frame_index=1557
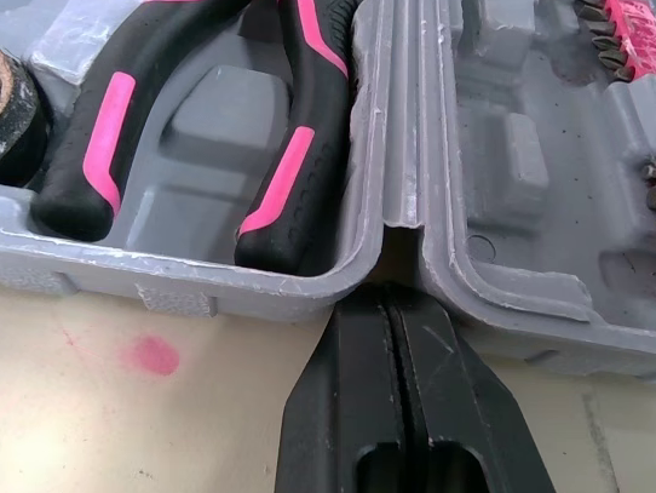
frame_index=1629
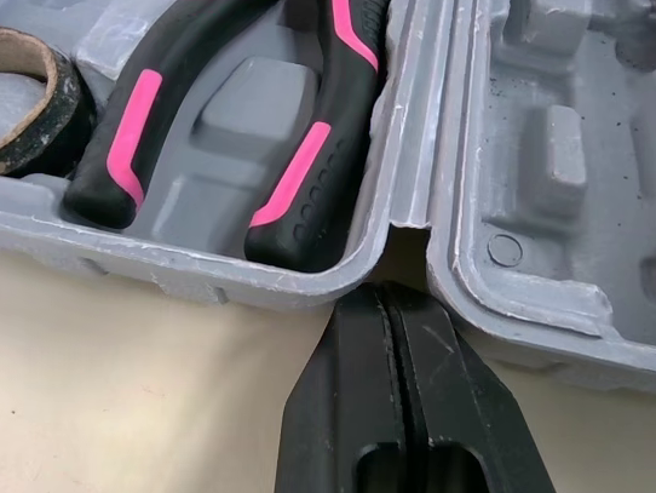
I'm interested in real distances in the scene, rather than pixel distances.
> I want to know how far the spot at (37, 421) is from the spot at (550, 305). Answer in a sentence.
Taking depth into account, the spot at (37, 421) and the spot at (550, 305) are 0.100 m apart.
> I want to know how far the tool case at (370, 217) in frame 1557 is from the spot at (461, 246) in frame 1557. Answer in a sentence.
A straight line from the tool case at (370, 217) in frame 1557 to the spot at (461, 246) in frame 1557 would be 0.017 m long.
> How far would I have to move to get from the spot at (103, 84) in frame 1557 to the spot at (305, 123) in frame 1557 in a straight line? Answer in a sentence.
Taking depth into account, the spot at (103, 84) in frame 1557 and the spot at (305, 123) in frame 1557 are 0.039 m apart.
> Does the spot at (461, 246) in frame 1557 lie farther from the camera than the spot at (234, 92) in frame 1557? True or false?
false
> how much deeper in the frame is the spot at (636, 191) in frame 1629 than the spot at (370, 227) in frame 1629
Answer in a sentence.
Depth-wise, the spot at (636, 191) in frame 1629 exceeds the spot at (370, 227) in frame 1629 by 0.029 m.
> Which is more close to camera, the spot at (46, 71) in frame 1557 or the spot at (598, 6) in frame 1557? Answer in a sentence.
Between the spot at (46, 71) in frame 1557 and the spot at (598, 6) in frame 1557, the lens is nearest to the spot at (46, 71) in frame 1557.
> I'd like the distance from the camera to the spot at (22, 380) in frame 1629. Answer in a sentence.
The camera is separated from the spot at (22, 380) in frame 1629 by 0.098 m.
